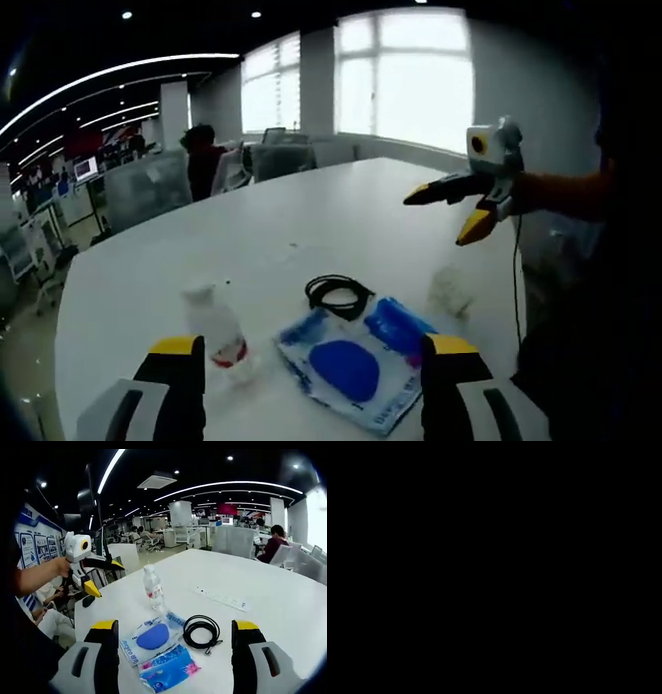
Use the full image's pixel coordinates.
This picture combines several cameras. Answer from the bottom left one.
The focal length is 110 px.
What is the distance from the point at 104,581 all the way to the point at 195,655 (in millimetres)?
1836

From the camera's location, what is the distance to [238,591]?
17.31 inches

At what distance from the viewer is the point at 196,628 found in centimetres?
31.2

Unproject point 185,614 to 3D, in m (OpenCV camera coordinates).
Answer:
(0.046, 0.149, 0.376)

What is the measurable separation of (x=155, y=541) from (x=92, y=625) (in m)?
4.105

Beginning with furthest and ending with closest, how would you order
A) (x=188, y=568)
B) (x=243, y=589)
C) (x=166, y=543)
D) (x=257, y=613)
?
(x=166, y=543) > (x=188, y=568) > (x=243, y=589) > (x=257, y=613)

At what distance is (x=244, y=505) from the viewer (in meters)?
4.101

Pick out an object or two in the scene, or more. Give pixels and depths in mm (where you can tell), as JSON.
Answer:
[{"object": "white power strip", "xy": [222, 598], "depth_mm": 424}, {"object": "white table", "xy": [286, 597]}]

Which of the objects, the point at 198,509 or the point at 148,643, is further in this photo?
the point at 198,509

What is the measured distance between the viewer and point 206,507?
9.867 ft

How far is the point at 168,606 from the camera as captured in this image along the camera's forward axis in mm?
423

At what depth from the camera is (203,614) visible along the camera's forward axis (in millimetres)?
366

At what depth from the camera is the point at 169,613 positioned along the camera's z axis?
366mm

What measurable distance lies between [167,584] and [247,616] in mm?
422

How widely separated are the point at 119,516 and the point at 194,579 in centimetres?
619.8

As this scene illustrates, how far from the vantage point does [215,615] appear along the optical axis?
347mm

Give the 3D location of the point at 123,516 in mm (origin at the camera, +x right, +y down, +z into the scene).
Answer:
(-2788, -3251, 4954)

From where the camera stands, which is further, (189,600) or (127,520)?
(127,520)
